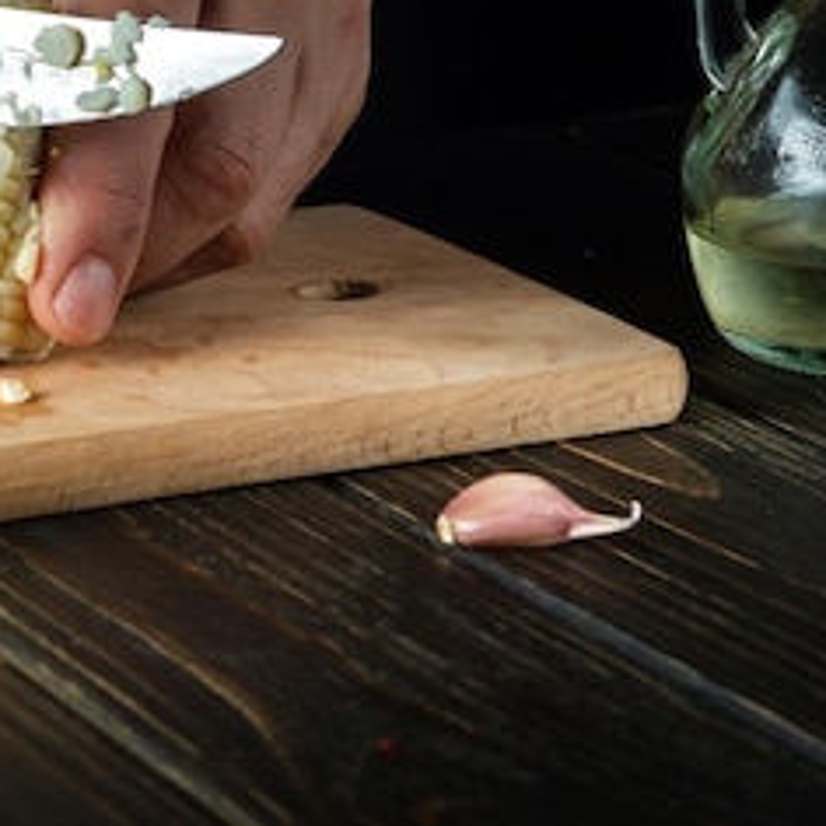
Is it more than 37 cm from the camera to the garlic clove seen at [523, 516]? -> Yes
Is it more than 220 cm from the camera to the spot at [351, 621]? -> No
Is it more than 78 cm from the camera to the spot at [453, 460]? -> Yes
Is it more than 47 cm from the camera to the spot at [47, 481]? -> Yes
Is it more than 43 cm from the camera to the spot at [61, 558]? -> Yes
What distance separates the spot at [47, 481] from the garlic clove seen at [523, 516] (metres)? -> Around 0.096 m
